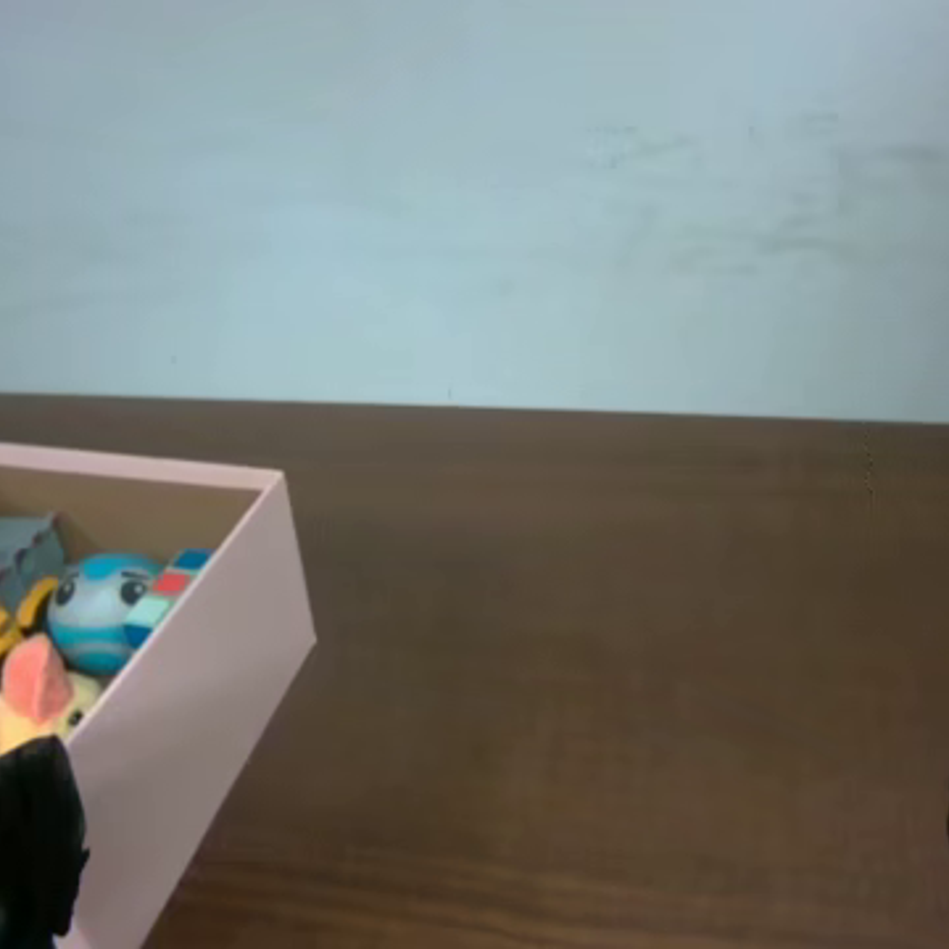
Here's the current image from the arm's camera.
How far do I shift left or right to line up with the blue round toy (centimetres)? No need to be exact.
Left 18 cm

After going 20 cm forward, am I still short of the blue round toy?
Yes

